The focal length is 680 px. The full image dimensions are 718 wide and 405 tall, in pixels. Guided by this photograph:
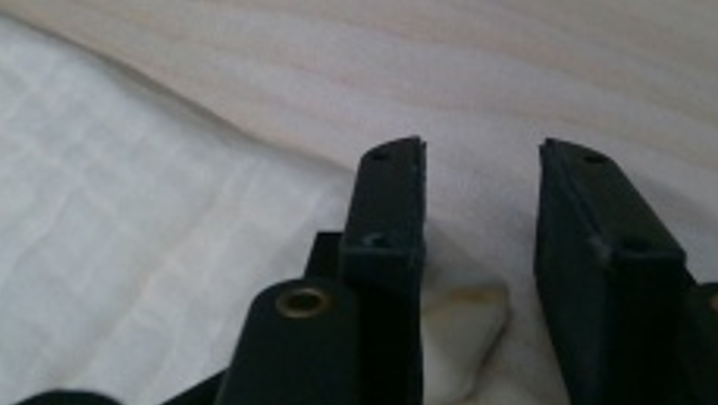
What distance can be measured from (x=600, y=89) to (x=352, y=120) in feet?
0.16

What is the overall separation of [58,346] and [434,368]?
0.226 feet

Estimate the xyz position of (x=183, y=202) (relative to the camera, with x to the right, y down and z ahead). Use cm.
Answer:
(-3.4, 0.0, 13.5)

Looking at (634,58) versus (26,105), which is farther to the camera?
(26,105)

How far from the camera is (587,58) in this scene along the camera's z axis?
0.13m

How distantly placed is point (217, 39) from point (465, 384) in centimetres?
8.9

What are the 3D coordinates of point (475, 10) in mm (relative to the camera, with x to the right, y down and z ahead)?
(24, -40, 137)

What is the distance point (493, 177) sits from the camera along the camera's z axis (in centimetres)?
12.3

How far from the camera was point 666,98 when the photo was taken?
0.397ft

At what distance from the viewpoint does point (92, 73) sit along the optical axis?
0.499ft

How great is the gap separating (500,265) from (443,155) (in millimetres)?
24

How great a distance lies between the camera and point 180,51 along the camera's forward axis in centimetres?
14.9

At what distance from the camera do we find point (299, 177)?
0.13m

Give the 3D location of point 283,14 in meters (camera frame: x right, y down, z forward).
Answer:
(-0.016, -0.041, 0.147)

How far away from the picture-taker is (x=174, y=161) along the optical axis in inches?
5.48

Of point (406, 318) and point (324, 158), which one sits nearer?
point (406, 318)

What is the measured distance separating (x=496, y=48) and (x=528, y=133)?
0.065 ft

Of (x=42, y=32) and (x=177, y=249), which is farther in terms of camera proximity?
(x=42, y=32)

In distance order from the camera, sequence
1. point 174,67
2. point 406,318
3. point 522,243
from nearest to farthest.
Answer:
point 406,318
point 522,243
point 174,67

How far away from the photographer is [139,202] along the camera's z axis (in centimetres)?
13.8

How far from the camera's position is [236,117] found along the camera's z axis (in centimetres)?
14.0

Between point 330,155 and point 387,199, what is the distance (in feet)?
0.17

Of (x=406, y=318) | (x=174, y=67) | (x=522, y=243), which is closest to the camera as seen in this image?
(x=406, y=318)
